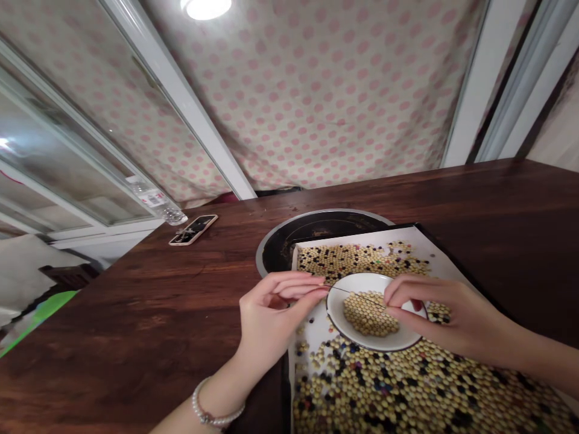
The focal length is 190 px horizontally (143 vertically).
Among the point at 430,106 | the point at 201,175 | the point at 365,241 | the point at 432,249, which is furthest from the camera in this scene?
the point at 201,175

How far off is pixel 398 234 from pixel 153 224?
3.999 feet

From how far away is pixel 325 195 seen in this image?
60.8cm

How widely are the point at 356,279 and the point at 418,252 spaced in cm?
14.4

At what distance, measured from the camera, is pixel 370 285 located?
0.265m

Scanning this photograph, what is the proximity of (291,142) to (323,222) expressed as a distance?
0.390m

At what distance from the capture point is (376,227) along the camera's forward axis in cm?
40.6

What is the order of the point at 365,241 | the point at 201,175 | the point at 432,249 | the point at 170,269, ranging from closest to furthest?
1. the point at 432,249
2. the point at 365,241
3. the point at 170,269
4. the point at 201,175

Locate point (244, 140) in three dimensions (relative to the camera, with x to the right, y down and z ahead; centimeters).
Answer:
(-14.5, -33.3, 64.3)

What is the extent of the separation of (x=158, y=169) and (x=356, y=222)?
0.781 meters

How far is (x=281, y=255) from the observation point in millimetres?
408

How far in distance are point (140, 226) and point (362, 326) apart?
1.237 metres

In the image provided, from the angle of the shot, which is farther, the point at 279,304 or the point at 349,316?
the point at 349,316

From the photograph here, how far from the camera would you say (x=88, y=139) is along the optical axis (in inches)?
27.50

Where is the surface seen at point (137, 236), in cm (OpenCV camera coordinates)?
(-83.0, 14.6, 110.3)

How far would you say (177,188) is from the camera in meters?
0.841

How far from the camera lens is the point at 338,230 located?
43.0 centimetres

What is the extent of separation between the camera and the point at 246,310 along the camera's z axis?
190mm

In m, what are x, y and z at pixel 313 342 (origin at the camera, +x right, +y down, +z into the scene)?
(0.032, 0.215, 0.240)

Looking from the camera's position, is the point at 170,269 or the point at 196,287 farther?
the point at 170,269

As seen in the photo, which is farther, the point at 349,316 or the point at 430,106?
the point at 430,106

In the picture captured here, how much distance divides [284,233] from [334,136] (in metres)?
0.451

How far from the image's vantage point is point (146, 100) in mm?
579
